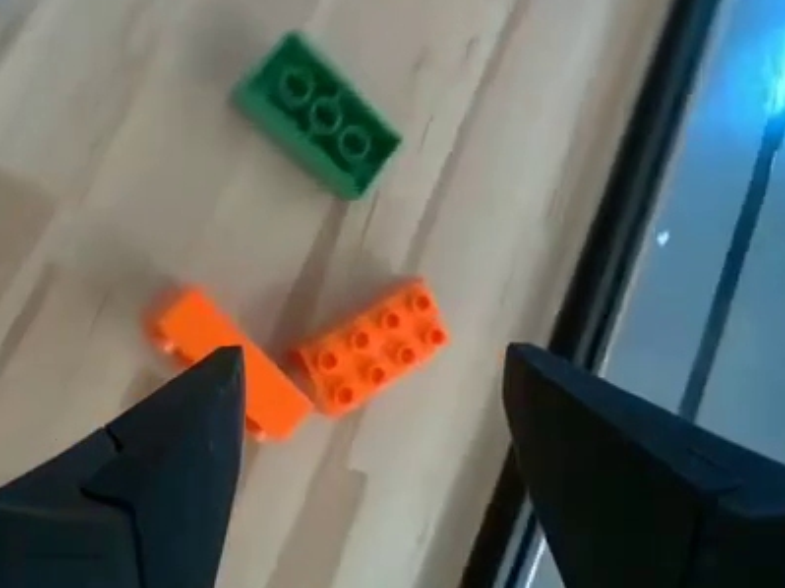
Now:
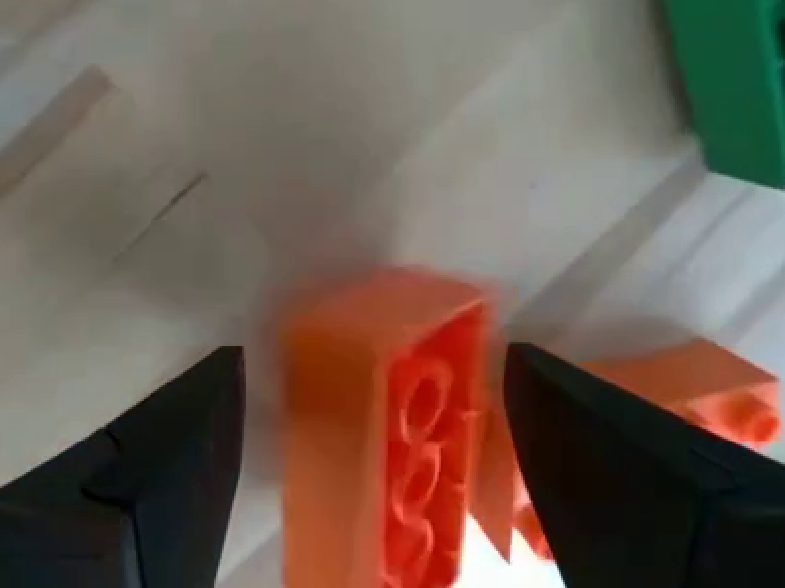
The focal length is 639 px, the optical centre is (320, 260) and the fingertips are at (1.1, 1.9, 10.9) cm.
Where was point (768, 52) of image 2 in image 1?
[315, 151]
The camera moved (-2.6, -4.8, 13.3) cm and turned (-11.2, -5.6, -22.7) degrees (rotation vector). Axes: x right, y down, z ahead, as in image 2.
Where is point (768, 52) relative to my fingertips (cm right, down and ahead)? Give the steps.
Same point in image 1: (315, 151)
Lens distortion: small
Without the rotation = (315, 151) rotated by (11.2, 5.6, 22.7) degrees = (448, 38)
Disparity in x = 448 - 768 = -320 px
Pixels from centre = 448 - 320 = 128 px
Depth = (focal length · move right - pixels from centre · move ahead) / disparity = (639 · (-2.6) - 128 · 13.3) / (-320) = (-1661.4 - 1702.4) / (-320) = -3363.8 / (-320) = 10.5 cm
Right of the camera = (x - centre x) · depth / focal length = (768 - 320) · 10.5 / 639 = 7.4 cm
Down from the camera = (y - centre y) · depth / focal length = (52 - 260) · 10.5 / 639 = -3.4 cm
Offset = (right, down, depth) - fingertips = (7.4, -3.4, 10.5) - (1.1, 1.9, 10.9) = (6.3, -5.3, -0.4) cm
Would the fingertips close on that exact spot? no
